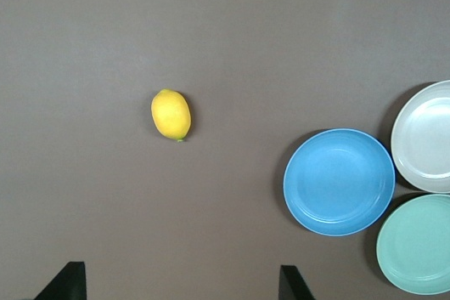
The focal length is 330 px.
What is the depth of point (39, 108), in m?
0.605
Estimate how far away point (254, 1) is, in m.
0.563
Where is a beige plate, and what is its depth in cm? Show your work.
Pixel: (436, 137)
Edges: (431, 84), (431, 191)
Apparent size = 191 − 84 = 107 px
Physical size ≈ 19.0 cm
Distance = focal length × physical size ÷ apparent size = 330 × 19.0 ÷ 107 = 58.6 cm
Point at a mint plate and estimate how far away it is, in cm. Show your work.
Pixel: (426, 243)
Edges: (424, 195), (424, 294)
Apparent size = 294 − 195 = 99 px
Physical size ≈ 19.2 cm
Distance = focal length × physical size ÷ apparent size = 330 × 19.2 ÷ 99 = 64.0 cm
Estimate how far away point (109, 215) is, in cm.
63.4
